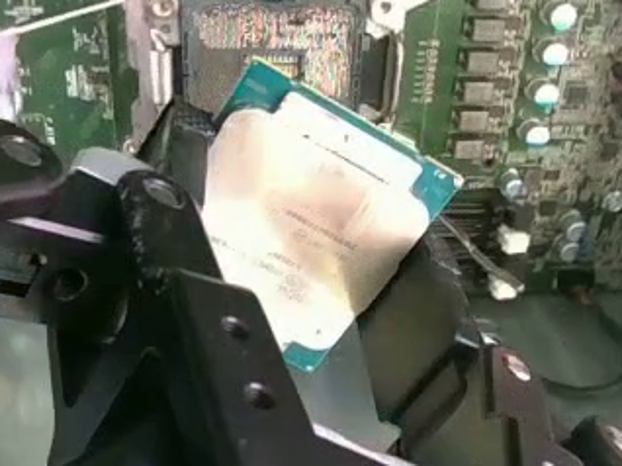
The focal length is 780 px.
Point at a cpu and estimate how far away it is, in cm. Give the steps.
Position in the image: (310, 216)
Edge pixels: (209, 144), (388, 278)
Span in the image = sqrt((388 - 209)^2 + (278 - 144)^2) = 224 px
True span ≈ 4.4 cm
Distance from the camera = focal length * true span / span in the image = 780 * 4.4 / 224 = 15.3 cm
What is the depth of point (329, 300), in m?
0.155
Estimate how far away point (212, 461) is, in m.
0.073
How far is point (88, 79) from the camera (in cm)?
26.2
